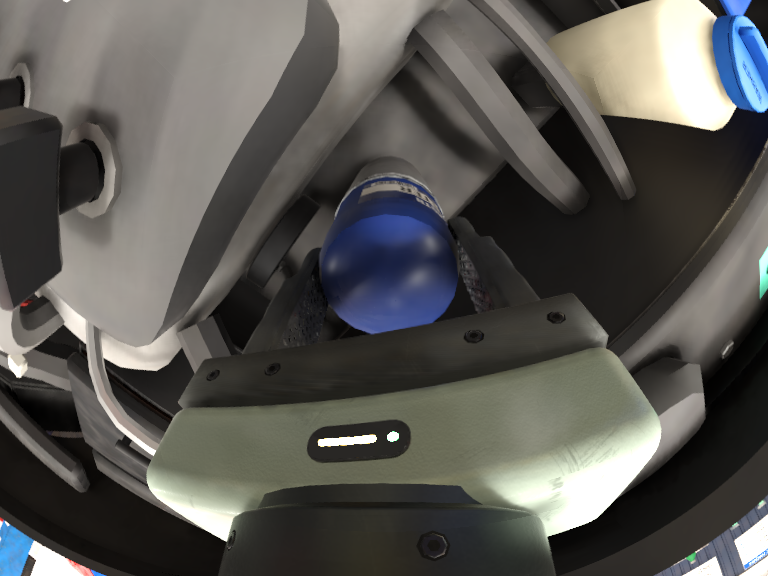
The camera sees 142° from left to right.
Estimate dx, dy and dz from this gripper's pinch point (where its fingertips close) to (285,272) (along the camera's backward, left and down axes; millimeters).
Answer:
(-321, 169, -4)

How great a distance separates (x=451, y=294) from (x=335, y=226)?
67 mm

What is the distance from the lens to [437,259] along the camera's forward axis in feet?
0.459

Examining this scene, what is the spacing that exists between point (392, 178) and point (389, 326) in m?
0.097

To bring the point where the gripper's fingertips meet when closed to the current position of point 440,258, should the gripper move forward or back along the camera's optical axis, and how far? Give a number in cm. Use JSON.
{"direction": "back", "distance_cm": 4.4}

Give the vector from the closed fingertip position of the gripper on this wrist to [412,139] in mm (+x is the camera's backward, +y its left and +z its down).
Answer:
(-214, -37, -185)

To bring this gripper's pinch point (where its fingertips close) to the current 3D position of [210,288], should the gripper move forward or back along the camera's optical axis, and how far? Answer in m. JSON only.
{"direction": "forward", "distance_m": 0.033}

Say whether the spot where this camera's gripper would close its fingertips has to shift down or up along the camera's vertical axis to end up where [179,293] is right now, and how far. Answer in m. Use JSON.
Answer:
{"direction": "down", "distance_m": 0.025}

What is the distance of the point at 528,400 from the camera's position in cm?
4.8

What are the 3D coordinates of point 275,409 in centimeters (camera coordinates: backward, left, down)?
(-6.1, 2.4, 2.6)

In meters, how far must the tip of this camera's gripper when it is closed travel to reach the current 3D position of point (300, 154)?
0.097

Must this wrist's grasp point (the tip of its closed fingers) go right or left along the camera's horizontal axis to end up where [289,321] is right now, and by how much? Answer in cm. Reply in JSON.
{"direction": "left", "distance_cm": 4.0}

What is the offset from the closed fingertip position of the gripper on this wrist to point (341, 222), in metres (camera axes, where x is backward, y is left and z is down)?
(0.040, 0.023, -0.009)

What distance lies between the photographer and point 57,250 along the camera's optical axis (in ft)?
0.180

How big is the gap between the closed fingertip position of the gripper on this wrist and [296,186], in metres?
0.151

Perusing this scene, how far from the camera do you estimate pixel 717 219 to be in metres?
0.126

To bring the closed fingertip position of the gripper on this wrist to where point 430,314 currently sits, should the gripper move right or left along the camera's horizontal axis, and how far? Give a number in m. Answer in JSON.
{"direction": "right", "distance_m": 0.020}

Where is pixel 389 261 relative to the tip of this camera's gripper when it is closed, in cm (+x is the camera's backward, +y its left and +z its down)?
(4.4, 0.1, 1.0)

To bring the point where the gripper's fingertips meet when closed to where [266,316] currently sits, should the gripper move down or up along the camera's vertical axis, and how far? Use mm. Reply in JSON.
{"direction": "down", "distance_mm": 34}

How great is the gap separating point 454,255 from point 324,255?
6.2 centimetres
